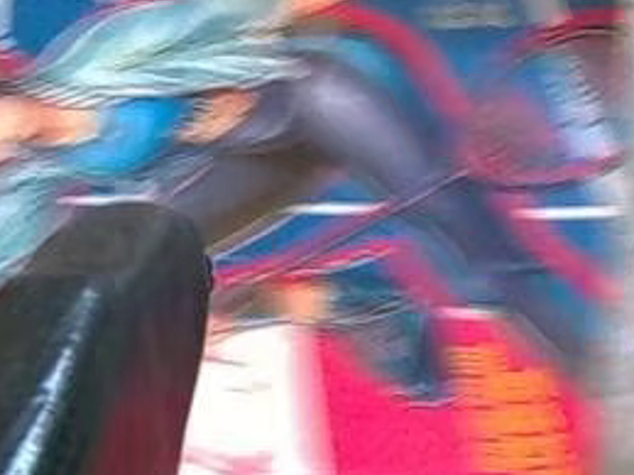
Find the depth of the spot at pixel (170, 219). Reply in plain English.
The spot at pixel (170, 219) is at a depth of 0.091 m.
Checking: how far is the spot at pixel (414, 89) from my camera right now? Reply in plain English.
The distance between the lens and the spot at pixel (414, 89) is 0.252 m.
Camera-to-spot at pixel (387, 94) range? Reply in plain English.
From where the picture was taken, the spot at pixel (387, 94) is about 0.254 m away.
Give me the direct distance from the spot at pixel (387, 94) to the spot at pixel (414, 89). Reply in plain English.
The distance from the spot at pixel (387, 94) to the spot at pixel (414, 89) is 0.007 m.
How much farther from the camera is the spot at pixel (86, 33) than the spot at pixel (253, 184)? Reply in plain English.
Compared with the spot at pixel (253, 184), the spot at pixel (86, 33) is farther from the lens by 0.046 m.
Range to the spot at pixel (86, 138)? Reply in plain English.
From the look of it, the spot at pixel (86, 138) is 0.267 m from the camera.
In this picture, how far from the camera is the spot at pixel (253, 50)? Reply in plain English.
The distance from the camera to the spot at pixel (253, 50) comes out to 0.276 m.
